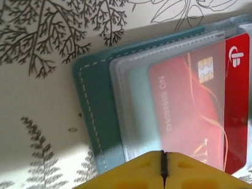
Q1. Looking at the gripper, is the thin red plastic credit card located at (194, 106) off to its left or its right?
1. right
2. left
A1. 1

Q2. How much more must the gripper move forward for its fingers to be level with the thin red plastic credit card located at (194, 106)?
1. 2.5cm
2. 1.2cm
3. 5.0cm
4. 0.6cm
A2. 1

Q3. What is the up/down distance the TCP must travel in the tool frame to align with the thin red plastic credit card located at (194, 106)? Answer in centimeters.
A3. 1.0cm up

